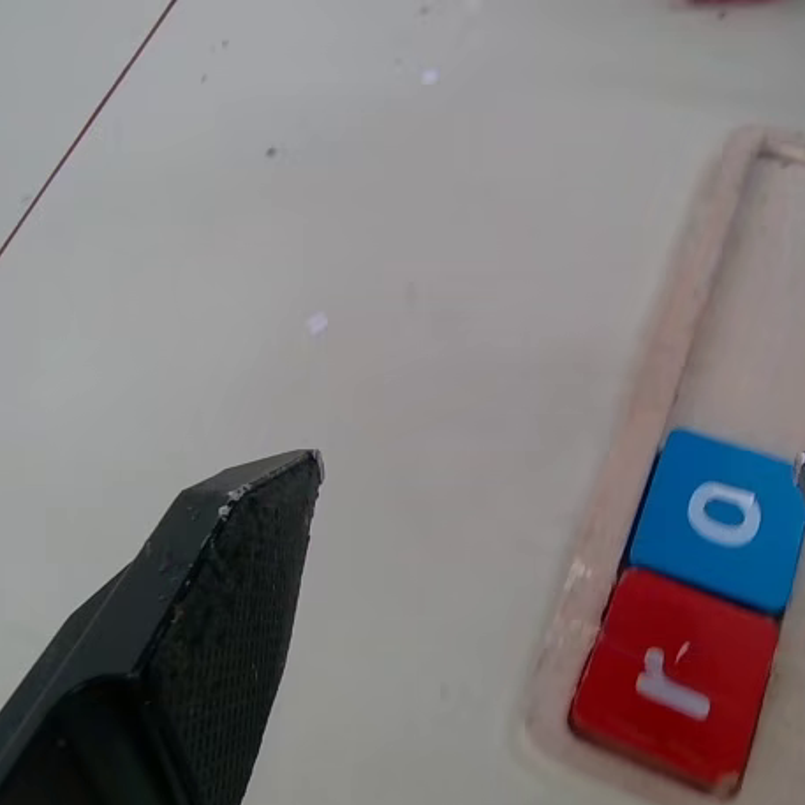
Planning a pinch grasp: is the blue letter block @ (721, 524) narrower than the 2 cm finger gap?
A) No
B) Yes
A

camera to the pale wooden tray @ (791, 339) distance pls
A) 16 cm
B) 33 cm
A

